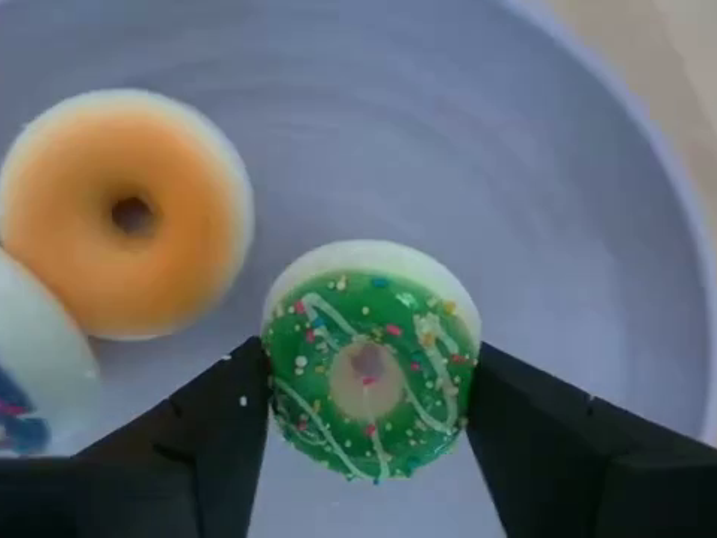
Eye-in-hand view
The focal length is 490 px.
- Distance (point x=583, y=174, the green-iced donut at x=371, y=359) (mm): 62
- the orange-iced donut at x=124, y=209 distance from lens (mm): 89
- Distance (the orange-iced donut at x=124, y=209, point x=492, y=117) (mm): 77
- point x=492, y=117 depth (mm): 104
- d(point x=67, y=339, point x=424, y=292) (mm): 62
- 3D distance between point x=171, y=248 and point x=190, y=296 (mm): 10
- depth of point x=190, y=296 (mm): 91
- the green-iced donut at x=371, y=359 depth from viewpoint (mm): 88
